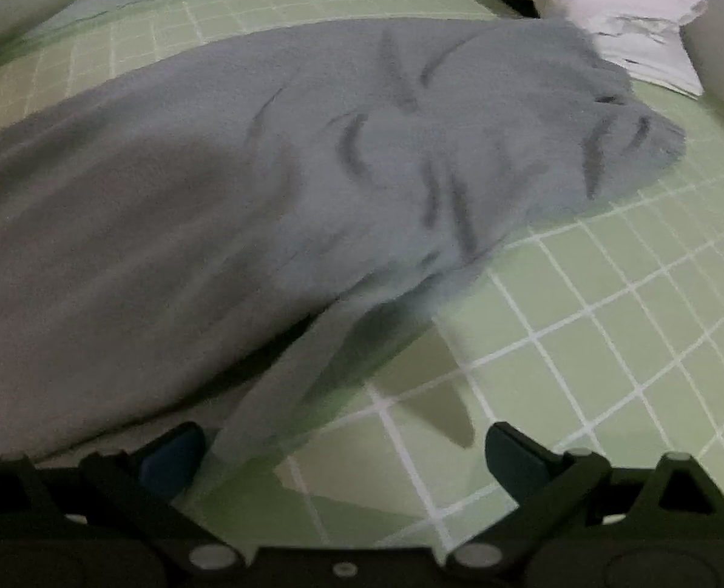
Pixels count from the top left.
depth reading for the cloth at (x=278, y=399) - 6.1 inches
the green checked bed sheet at (x=641, y=319) vs the surface at (x=436, y=71) nearer - the green checked bed sheet at (x=641, y=319)
farther one between the surface at (x=691, y=138) and the grey garment at (x=218, y=186) - the surface at (x=691, y=138)
extra camera distance the surface at (x=596, y=353) compared to the surface at (x=358, y=446) - 1.2 inches
the surface at (x=289, y=536) camera depth - 5.3 inches
depth to the surface at (x=570, y=310) - 7.7 inches
the surface at (x=662, y=485) camera range - 2.6 inches
line length the grey garment at (x=218, y=186) to the green checked bed sheet at (x=641, y=319) - 8.8 inches
